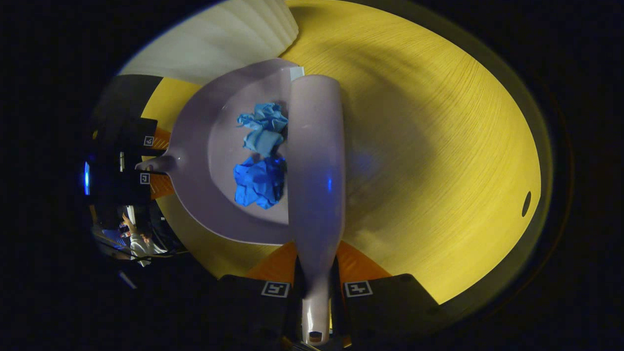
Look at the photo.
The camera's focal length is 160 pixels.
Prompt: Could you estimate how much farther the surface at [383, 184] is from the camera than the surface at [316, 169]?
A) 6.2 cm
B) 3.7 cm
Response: B) 3.7 cm

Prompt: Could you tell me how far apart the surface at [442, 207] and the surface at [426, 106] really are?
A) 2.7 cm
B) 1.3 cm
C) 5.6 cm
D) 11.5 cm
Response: D) 11.5 cm

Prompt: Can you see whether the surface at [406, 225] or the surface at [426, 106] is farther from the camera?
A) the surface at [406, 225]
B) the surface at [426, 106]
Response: A) the surface at [406, 225]

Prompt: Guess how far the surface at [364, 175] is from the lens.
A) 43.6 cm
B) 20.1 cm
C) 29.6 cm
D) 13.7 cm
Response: D) 13.7 cm

